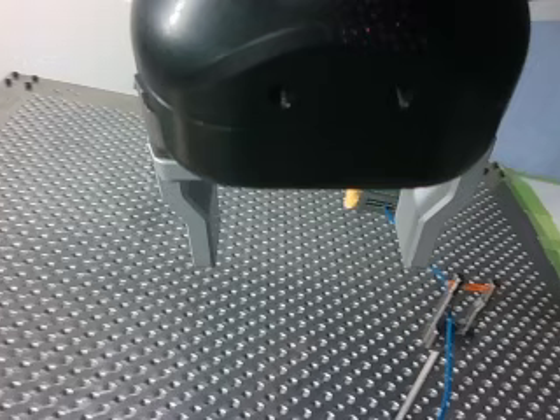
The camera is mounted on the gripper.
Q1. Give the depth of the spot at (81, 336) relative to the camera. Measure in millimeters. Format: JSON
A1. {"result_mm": 455}

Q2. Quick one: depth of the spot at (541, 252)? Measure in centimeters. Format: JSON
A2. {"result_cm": 72.4}

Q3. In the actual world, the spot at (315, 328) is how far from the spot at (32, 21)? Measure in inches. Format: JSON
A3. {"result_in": 41.6}

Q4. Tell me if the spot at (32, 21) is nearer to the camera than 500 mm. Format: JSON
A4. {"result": false}

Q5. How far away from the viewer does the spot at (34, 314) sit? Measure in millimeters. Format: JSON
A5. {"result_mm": 465}

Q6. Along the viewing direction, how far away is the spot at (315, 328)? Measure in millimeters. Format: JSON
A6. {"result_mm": 521}

